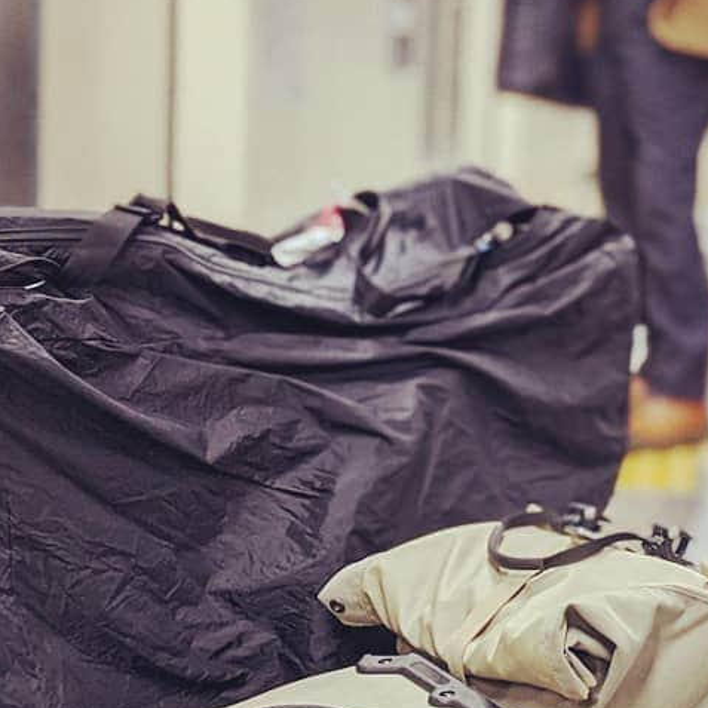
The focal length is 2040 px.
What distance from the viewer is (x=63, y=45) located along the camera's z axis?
4356 millimetres

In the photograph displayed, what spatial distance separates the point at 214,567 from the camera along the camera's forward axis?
2.24 metres

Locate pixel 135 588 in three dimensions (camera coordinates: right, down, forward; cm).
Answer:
(-23, 25, 218)

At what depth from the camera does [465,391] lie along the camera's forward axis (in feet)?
8.10

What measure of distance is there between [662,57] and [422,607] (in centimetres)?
258

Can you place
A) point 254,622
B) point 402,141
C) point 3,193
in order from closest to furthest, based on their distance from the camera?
point 254,622 → point 3,193 → point 402,141

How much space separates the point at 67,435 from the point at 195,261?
26 cm

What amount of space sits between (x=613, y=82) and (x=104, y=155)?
1.14 metres

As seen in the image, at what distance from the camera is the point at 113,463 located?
2176 millimetres

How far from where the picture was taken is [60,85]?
14.3 ft

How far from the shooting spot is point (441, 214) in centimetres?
272

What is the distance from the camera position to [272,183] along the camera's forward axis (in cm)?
496

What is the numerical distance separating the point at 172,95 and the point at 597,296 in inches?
86.3

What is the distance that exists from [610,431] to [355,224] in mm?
429

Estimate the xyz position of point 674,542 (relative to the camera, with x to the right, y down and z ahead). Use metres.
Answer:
(0.39, 0.23, 2.47)

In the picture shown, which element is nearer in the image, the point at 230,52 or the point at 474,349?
the point at 474,349

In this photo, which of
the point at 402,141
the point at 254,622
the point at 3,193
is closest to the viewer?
the point at 254,622

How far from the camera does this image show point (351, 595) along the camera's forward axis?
7.18 feet

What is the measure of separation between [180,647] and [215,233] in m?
0.50

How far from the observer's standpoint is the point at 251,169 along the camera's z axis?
4.73 metres

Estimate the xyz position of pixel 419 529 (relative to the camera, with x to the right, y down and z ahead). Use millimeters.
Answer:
(76, 205, 2379)

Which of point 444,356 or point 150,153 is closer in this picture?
point 444,356

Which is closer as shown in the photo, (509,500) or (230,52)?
(509,500)
